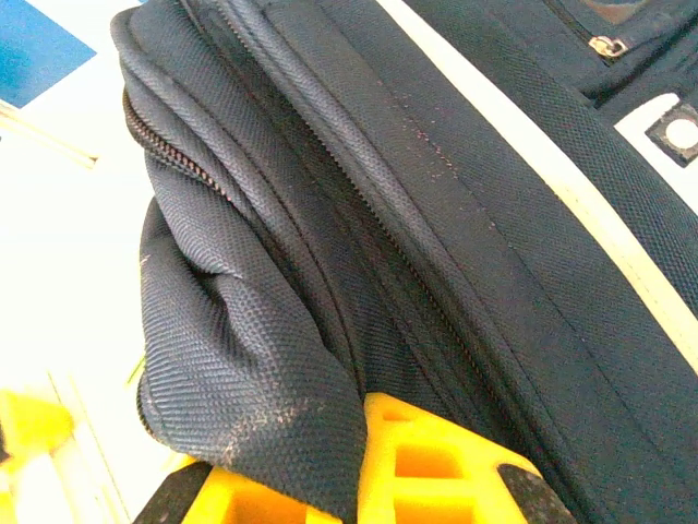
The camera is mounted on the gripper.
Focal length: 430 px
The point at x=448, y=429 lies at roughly 7.3 centimeters from the camera.
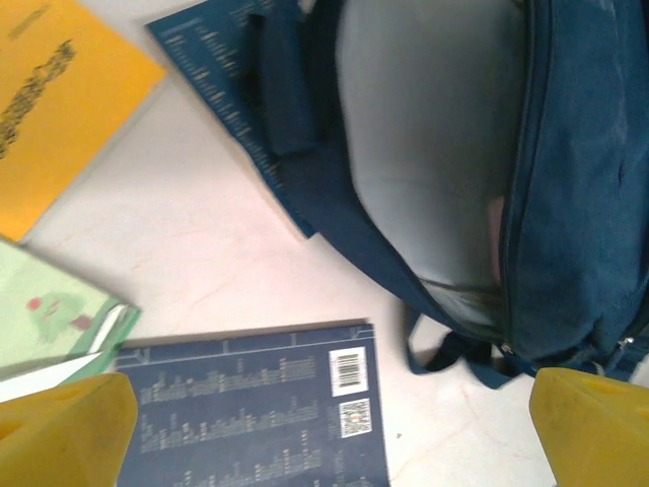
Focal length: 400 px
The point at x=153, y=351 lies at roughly 24.9 centimeters from the camera.
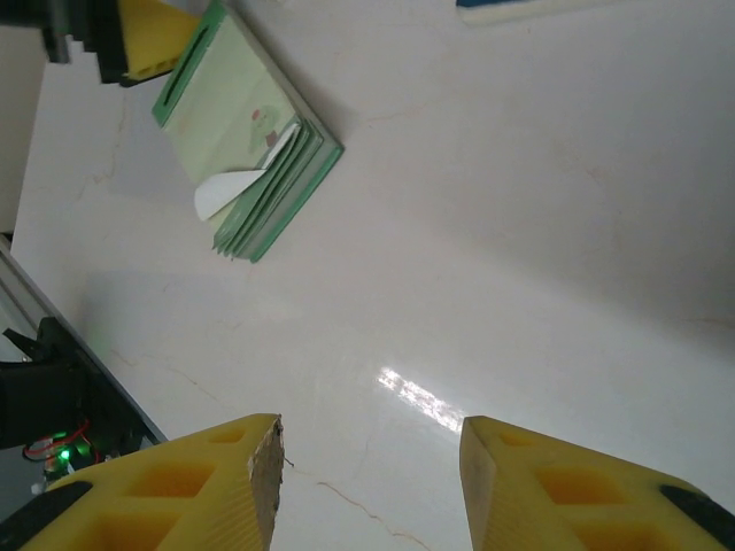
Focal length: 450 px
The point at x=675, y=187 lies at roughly 15.0 centimeters from the camera.
